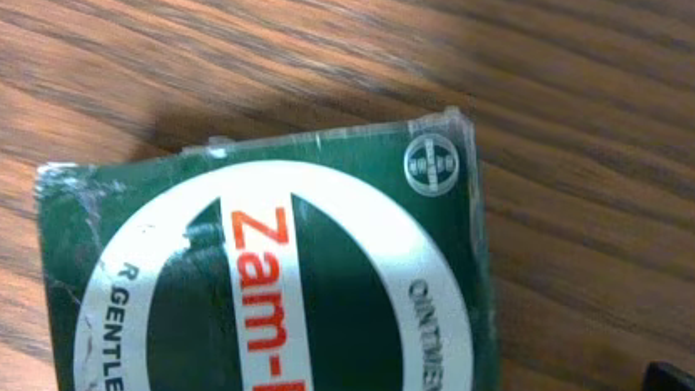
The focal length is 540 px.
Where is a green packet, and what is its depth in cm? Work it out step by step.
Pixel: (266, 264)
Edge pixels: (55, 364), (492, 319)
Apparent size = sqrt((492 - 55)^2 + (364 - 319)^2) = 439 px
Actual size: about 5.9 cm
Distance = focal length * actual size / apparent size = 540 * 5.9 / 439 = 7.3 cm
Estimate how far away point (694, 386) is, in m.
0.081
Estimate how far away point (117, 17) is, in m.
0.102
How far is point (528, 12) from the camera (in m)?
0.099
